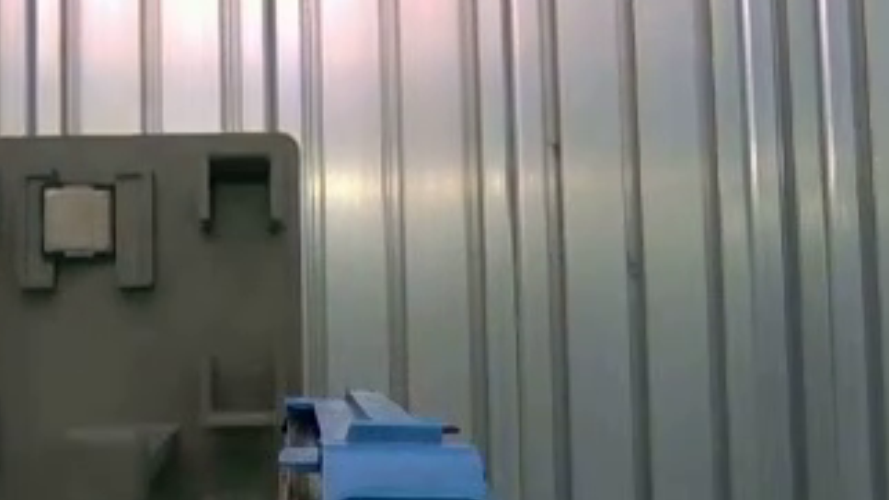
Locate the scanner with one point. This photo doesn't show any scanner.
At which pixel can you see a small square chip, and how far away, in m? (81, 219), 0.526 meters
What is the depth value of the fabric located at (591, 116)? I can't see the fabric here.
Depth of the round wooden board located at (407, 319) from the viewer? The camera can't see the round wooden board from here.
